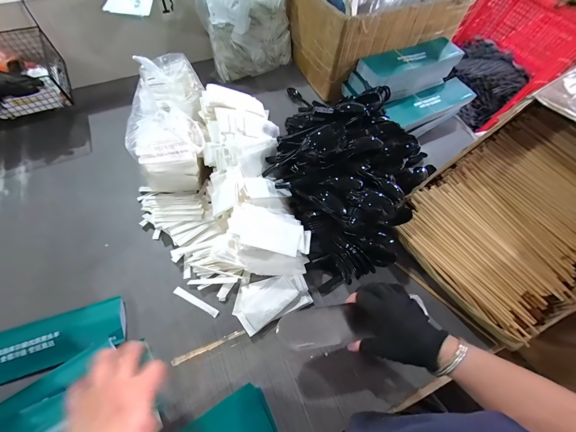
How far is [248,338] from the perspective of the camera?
45.5cm

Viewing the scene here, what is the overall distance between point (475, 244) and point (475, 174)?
141 millimetres

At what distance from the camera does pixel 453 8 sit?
66.7 centimetres

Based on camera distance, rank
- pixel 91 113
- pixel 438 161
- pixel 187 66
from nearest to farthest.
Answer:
pixel 187 66 < pixel 91 113 < pixel 438 161

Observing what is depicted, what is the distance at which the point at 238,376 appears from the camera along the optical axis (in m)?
0.427

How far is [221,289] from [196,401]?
170 mm

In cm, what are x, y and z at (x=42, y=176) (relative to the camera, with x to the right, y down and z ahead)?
(-53.9, -8.7, 58.5)

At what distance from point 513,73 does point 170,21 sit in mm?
1429

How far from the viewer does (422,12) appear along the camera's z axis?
0.630 meters

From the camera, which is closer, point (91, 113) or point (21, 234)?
point (21, 234)

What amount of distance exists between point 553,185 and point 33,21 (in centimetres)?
109.8

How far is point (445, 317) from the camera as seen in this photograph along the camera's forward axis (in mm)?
497

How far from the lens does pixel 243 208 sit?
464 millimetres

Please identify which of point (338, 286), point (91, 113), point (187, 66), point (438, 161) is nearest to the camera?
point (338, 286)

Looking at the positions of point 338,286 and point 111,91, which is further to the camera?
point 111,91

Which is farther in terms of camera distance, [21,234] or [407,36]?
[407,36]

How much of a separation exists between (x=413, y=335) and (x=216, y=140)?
479 millimetres

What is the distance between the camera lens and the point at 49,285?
481mm

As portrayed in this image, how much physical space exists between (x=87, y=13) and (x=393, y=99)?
29.63 inches

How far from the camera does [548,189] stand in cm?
48.5

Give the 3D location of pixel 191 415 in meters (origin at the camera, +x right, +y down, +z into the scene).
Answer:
(-0.144, 0.299, 0.399)

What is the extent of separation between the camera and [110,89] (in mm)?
701

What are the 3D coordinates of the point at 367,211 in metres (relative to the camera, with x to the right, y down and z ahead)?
(0.136, -0.008, 0.459)
